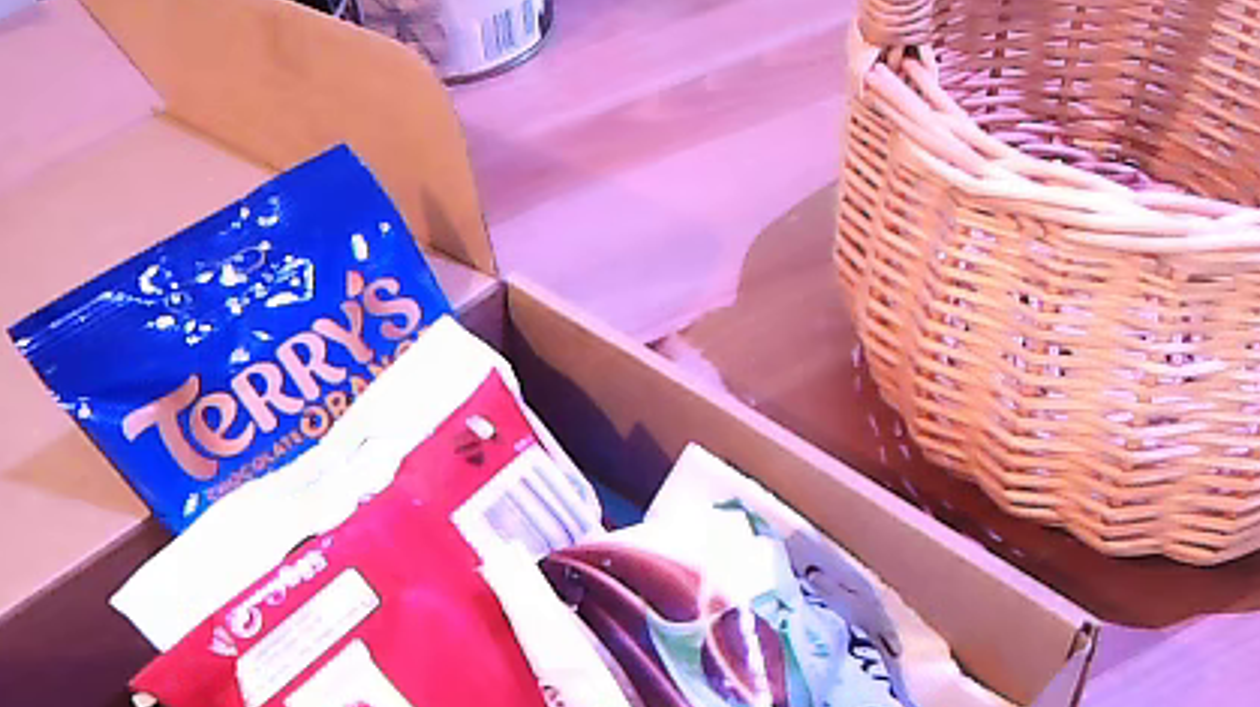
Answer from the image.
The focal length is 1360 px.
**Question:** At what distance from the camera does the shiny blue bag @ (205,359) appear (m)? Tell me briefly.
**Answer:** Relative to the camera, the shiny blue bag @ (205,359) sits at a depth of 0.356 metres.

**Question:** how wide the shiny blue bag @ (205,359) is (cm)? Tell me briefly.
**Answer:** For the shiny blue bag @ (205,359), the width is 6.5 centimetres.

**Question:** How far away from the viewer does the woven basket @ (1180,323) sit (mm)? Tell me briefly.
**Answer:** The range from the camera to the woven basket @ (1180,323) is 326 millimetres.

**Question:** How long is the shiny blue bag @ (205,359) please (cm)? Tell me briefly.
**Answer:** At full length, the shiny blue bag @ (205,359) measures close to 10.2 centimetres.

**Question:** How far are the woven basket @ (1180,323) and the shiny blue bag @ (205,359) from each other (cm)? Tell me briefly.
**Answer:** The estimated distance from the shiny blue bag @ (205,359) to the woven basket @ (1180,323) is 24.3 centimetres.

